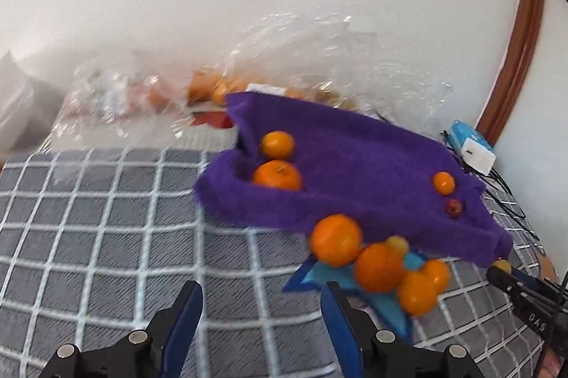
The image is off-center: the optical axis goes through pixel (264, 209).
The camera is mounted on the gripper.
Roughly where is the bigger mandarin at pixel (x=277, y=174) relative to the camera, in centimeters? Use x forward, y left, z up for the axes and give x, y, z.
(20.4, -1.2, 3.7)
